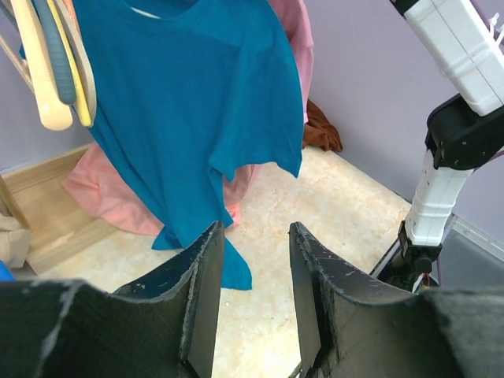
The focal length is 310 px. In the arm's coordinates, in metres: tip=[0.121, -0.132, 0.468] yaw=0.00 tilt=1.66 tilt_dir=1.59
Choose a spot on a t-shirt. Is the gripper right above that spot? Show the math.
T-shirt: pixel (198, 90)
Going straight down, the gripper lands: below the image
Gap right in the image ≈ -0.075 m
Gap up in the image ≈ 0.337 m
Image right, in the arm's axes = (cos(yaw), sin(yaw)) = (cos(0.00), sin(0.00)) = (1.000, 0.000)
Image up, in the arm's axes = (-sin(yaw), cos(yaw)) = (0.000, 1.000)
Move = gap right × image right + gap up × image up = -0.075 × (1.000, 0.000) + 0.337 × (0.000, 1.000) = (-0.075, 0.337) m
Goal = tip + move = (0.121, -0.132) + (-0.075, 0.337) = (0.046, 0.205) m
Distance to move = √((-0.075)² + 0.337²) = 0.345 m
Lined up (within 0.02 m)? 0.345 ≥ 0.02, so no
